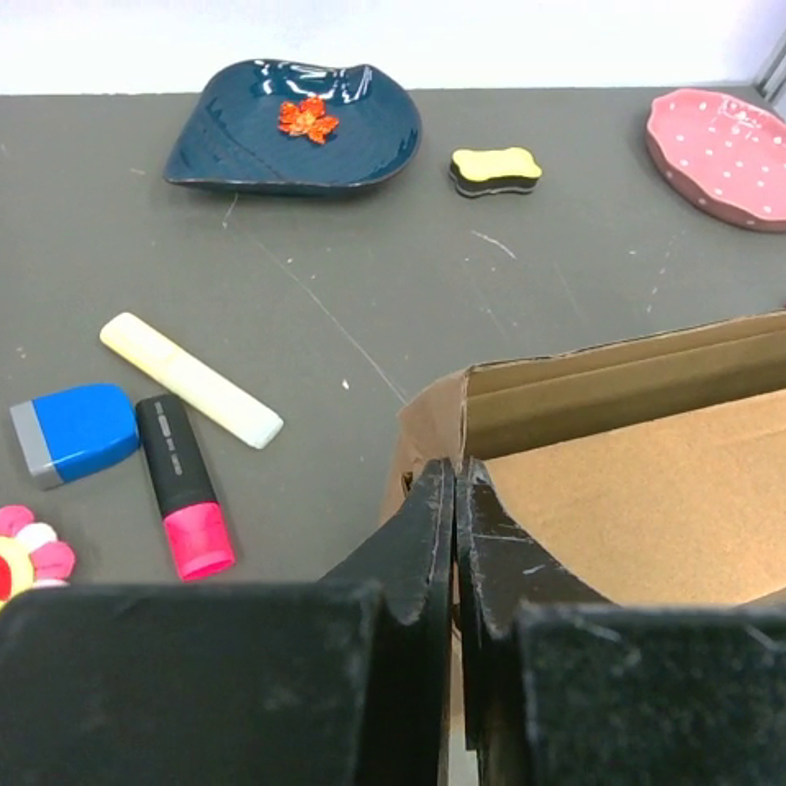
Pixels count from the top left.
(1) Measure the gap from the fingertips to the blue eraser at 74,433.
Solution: Approximately 25.6 centimeters
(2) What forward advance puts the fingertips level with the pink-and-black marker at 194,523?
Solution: Approximately 7.1 centimeters
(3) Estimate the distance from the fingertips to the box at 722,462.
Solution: Approximately 9.7 centimeters
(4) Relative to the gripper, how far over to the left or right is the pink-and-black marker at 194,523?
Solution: 12.9 centimeters left
